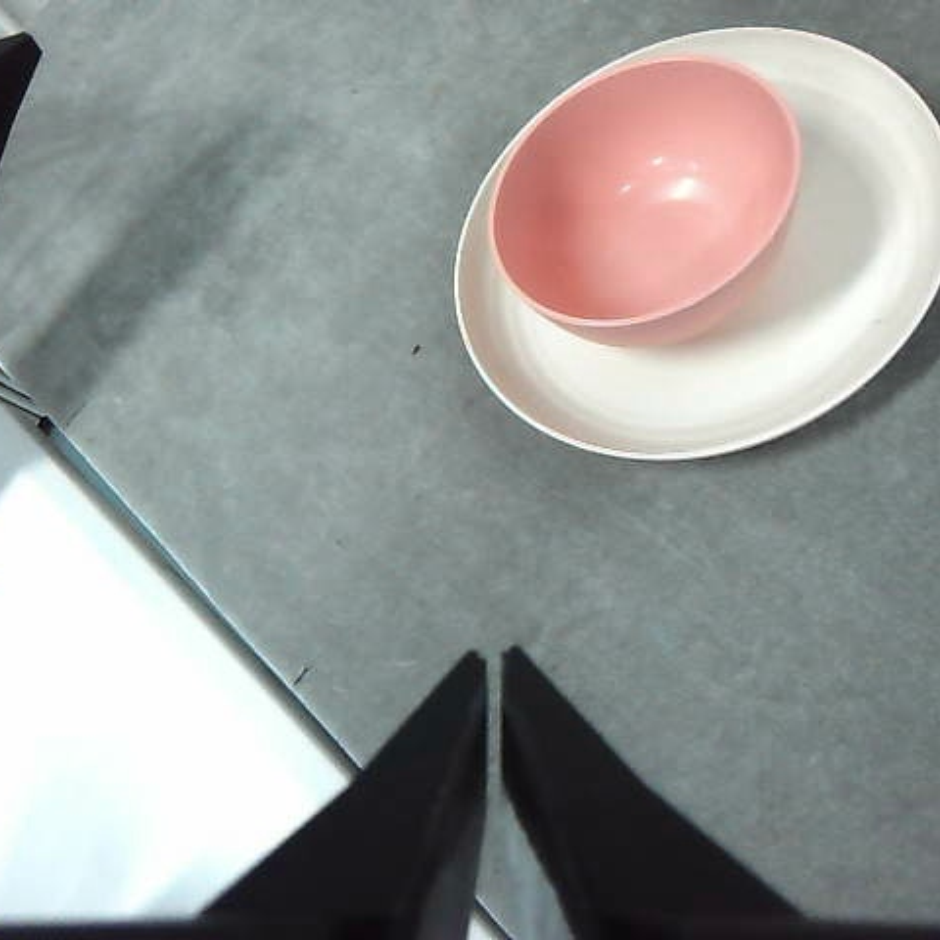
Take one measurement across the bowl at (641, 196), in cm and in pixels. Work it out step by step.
Real size: about 11.8 cm
Opposite edges: (583, 336), (700, 58)
Size in pixels = sqrt((700 - 583)^2 + (336 - 58)^2) = 302 px
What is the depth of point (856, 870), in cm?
27.9
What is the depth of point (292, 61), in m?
0.532
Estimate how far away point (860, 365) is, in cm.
32.0
